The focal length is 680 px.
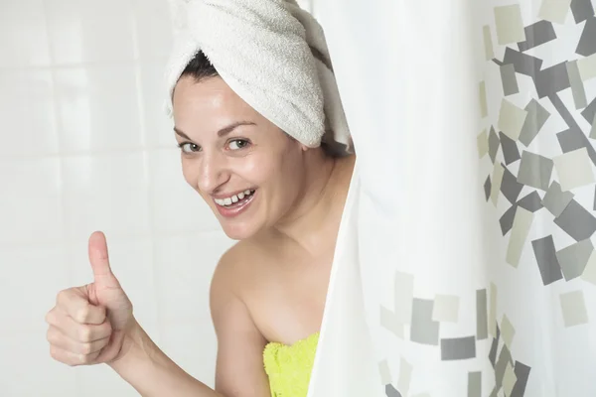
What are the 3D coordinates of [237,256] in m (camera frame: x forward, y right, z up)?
(1.17, -0.10, -0.10)

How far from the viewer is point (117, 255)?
1.54m

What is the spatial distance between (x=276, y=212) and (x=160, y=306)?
0.71 metres

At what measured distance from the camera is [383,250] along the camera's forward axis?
0.47 meters

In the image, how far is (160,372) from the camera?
911 millimetres

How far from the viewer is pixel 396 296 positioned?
452 mm

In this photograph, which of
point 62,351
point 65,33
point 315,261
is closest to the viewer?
point 62,351

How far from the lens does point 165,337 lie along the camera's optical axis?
158cm

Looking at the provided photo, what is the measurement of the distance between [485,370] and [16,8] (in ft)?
4.50

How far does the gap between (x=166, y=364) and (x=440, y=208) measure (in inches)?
24.3

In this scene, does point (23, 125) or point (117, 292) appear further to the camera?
point (23, 125)

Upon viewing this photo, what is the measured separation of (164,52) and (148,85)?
8 cm

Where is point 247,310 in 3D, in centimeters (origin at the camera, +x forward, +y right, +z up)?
(113, -8, -18)

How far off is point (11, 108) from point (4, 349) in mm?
550

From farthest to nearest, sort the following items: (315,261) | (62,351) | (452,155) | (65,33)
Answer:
1. (65,33)
2. (315,261)
3. (62,351)
4. (452,155)

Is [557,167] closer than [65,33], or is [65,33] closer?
[557,167]

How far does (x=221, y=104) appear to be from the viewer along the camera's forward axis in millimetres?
881

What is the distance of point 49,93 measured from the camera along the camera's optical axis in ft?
4.91

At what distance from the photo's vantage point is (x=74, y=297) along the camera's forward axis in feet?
2.60

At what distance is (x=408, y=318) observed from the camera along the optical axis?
0.44m

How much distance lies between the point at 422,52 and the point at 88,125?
4.00 ft

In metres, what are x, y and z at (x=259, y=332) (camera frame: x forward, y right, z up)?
(1.12, -0.06, -0.22)

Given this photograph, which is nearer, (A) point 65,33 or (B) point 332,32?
(B) point 332,32
